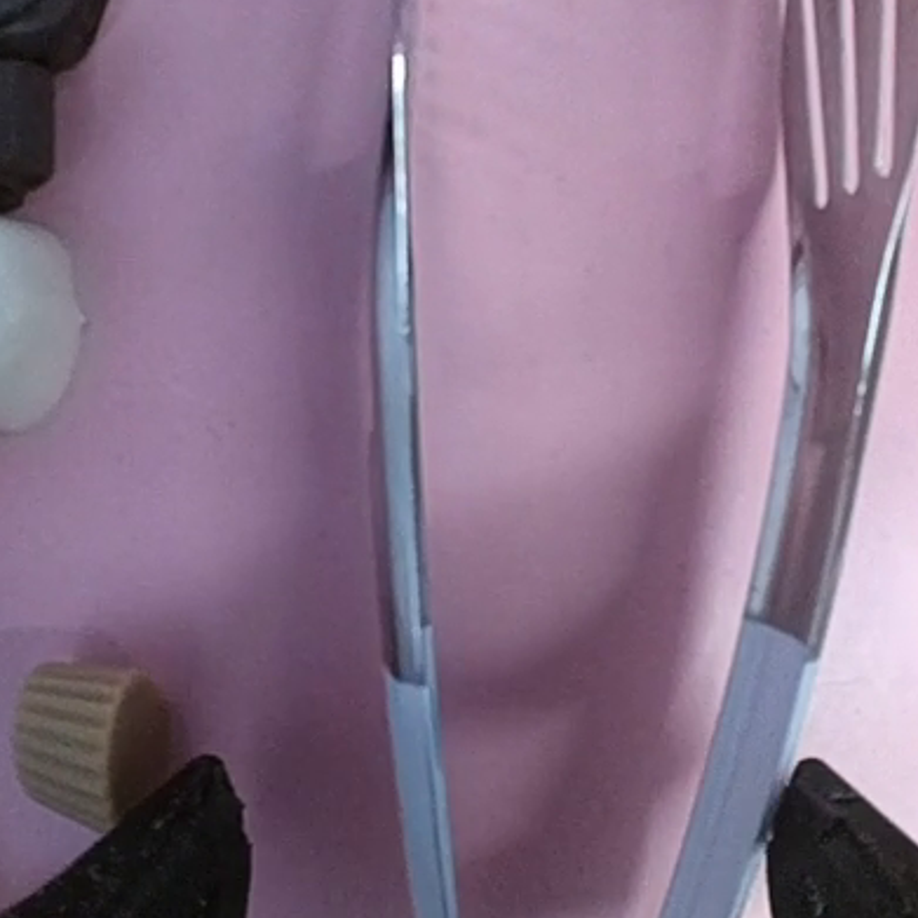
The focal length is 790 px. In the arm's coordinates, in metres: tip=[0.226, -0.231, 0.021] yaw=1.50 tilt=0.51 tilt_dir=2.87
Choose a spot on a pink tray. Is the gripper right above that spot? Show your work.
Pink tray: pixel (179, 527)
Where the gripper would land: (497, 772)
Error right in the image ≈ -0.045 m
Error up in the image ≈ 0.036 m
Image right, in the arm's axes = (cos(yaw), sin(yaw)) = (cos(1.50), sin(1.50)) = (0.071, 0.997)
Image up, in the arm's axes = (-sin(yaw), cos(yaw)) = (-0.997, 0.071)
Move = error right × image right + error up × image up = -0.045 × (0.071, 0.997) + 0.036 × (-0.997, 0.071) = (-0.039, -0.042) m
Goal = tip + move = (0.226, -0.231) + (-0.039, -0.042) = (0.187, -0.273) m
Distance to move = √((-0.039)² + (-0.042)²) = 0.057 m
Lined up (within 0.02 m)? 0.057 ≥ 0.02, so no
